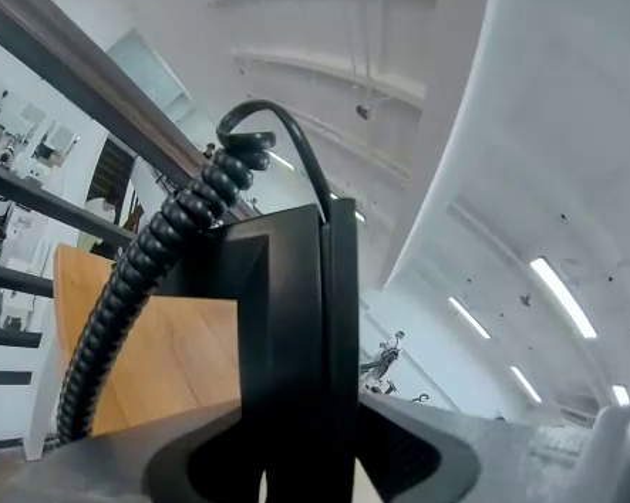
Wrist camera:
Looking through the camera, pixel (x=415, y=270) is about 551.3 centimeters away.
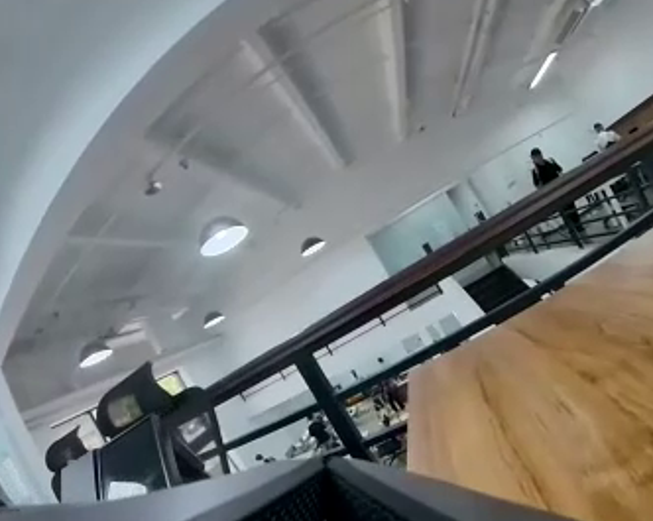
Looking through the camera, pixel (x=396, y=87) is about 453.5 centimeters away.
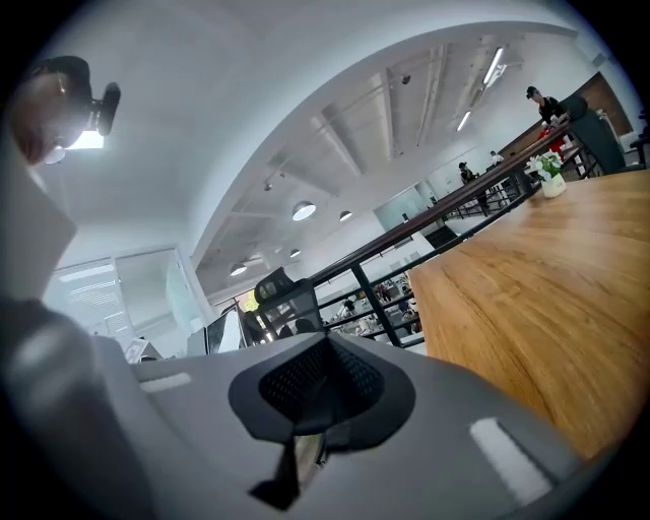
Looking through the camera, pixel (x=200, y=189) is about 153.4 centimeters away.
